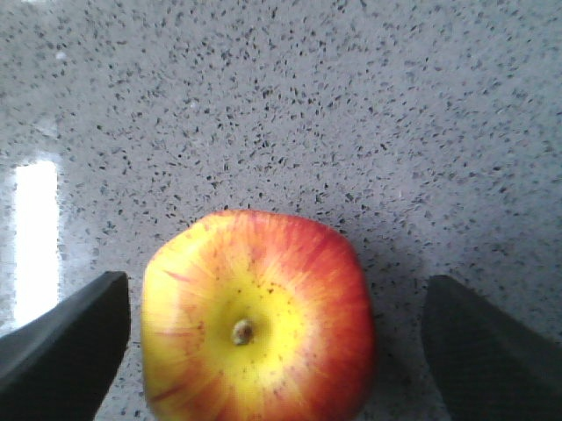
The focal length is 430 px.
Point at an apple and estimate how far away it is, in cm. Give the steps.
Pixel: (258, 326)
Opposite edges: (141, 315), (371, 315)
Apparent size = 371 - 141 = 230 px
Real size ≈ 5.8 cm
Depth = focal length × real size / apparent size = 430 × 5.8 / 230 = 10.8 cm
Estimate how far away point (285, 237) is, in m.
0.11
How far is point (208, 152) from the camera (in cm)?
18.0
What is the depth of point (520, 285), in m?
0.17
